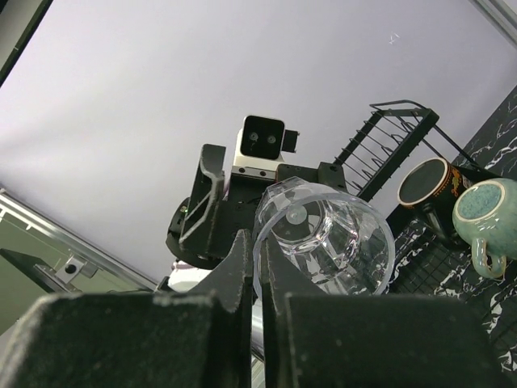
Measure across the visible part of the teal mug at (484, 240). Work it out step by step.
Actual size ≈ 13.6 cm
Edges: (484, 181), (484, 276)
Size in the image = 276 − 181 = 95 px
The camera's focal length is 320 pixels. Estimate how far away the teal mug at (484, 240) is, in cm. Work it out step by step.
Depth = focal length × actual size ÷ size in the image = 320 × 13.6 ÷ 95 = 45.8 cm
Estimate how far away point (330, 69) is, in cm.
73.2
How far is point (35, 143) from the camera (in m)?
0.73
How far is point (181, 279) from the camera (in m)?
0.52
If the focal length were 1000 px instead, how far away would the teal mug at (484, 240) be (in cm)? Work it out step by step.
Depth = focal length × actual size ÷ size in the image = 1000 × 13.6 ÷ 95 = 143.2 cm
